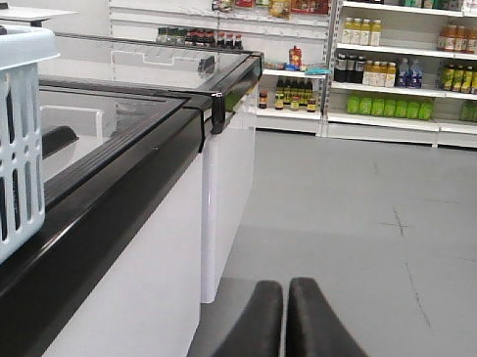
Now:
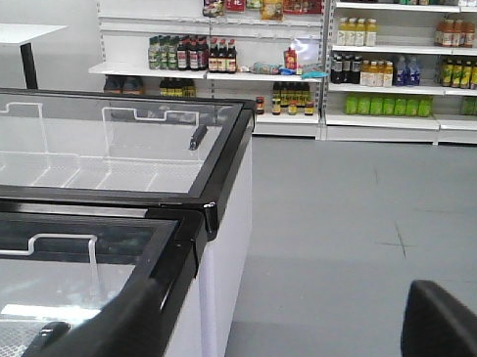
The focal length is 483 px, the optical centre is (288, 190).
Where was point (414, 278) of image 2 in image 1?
[411, 252]
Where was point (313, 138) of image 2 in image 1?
[314, 134]
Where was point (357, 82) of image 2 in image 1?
[360, 82]
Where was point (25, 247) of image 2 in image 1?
hidden
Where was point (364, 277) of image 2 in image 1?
[361, 249]
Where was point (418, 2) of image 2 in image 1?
[423, 5]
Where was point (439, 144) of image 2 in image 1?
[438, 146]
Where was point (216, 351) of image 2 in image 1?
[214, 261]
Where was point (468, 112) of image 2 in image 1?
[468, 118]
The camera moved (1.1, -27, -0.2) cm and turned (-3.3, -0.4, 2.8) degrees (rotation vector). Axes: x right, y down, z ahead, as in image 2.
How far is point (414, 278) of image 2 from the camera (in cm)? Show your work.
In image 1: (411, 252)
Lens distortion: small
Corrected for the turn = (411, 252) rotated by (3.3, 0.4, -2.8) degrees = (416, 218)
Shift in y = 218 - 278 = -60 px
Pixels from centre = 218 - 190 = 28 px
Depth = (focal length * move down - pixels from centre * move ahead) / shift = (483 * (-27) - 28 * (-0.2)) / (-60) = (-13041 - (-5.6)) / (-60) = -13035.4 / (-60) = 217.3 cm
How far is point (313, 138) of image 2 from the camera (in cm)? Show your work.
In image 1: (314, 134)
Lens distortion: small
Corrected for the turn = (314, 134) rotated by (3.3, 0.4, -2.8) degrees = (314, 104)
Shift in y = 104 - 138 = -34 px
Pixels from centre = 104 - 190 = -86 px
Depth = (focal length * move down - pixels from centre * move ahead) / shift = (483 * (-27) - (-86) * (-0.2)) / (-34) = (-13041 - 17.2) / (-34) = -13058.2 / (-34) = 384.1 cm
